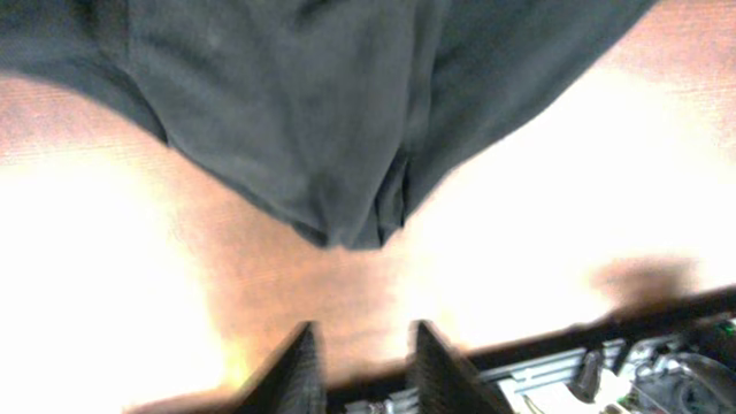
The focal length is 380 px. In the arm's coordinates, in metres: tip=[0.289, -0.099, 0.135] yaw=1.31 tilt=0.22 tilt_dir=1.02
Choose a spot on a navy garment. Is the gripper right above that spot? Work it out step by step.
Navy garment: at (328, 99)
Where the gripper would land: (316, 144)
Error right in the image ≈ 0.008 m
Error up in the image ≈ 0.026 m
Image right, in the arm's axes = (cos(yaw), sin(yaw)) = (cos(1.31), sin(1.31)) = (0.258, 0.966)
Image up, in the arm's axes = (-sin(yaw), cos(yaw)) = (-0.966, 0.258)
Move = error right × image right + error up × image up = 0.008 × (0.258, 0.966) + 0.026 × (-0.966, 0.258) = (-0.023, 0.014) m
Target = tip + move = (0.289, -0.099) + (-0.023, 0.014) = (0.266, -0.085) m
Distance to move = √((-0.023)² + 0.014²) = 0.027 m
Lined up (within 0.02 m)? 0.027 ≥ 0.02, so no
